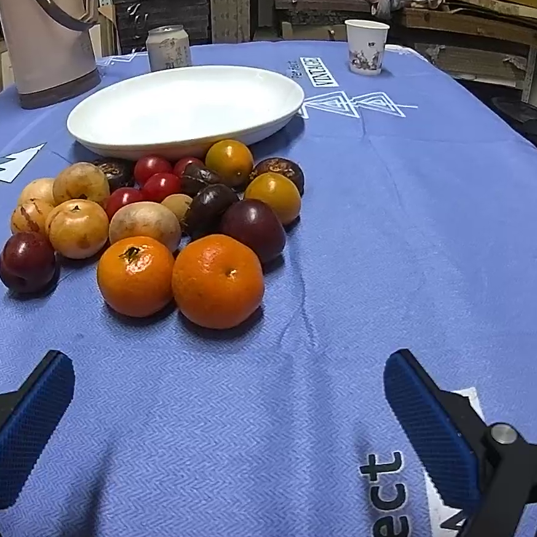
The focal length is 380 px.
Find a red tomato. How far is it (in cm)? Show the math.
Pixel: (160, 186)
Opposite edges: (145, 194), (178, 177)
Size in pixels = sqrt((178 - 145)**2 + (194 - 177)**2) = 37 px
Physical size ~ 2.8 cm
Distance = focal length * physical size / size in pixels = 380 * 2.8 / 37 = 28.8 cm
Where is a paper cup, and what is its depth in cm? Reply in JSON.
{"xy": [365, 36], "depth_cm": 48.7}
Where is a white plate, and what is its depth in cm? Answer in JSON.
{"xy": [170, 114], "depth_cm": 42.3}
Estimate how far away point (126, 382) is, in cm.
17.5
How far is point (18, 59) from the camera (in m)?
0.51
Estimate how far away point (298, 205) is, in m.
0.25
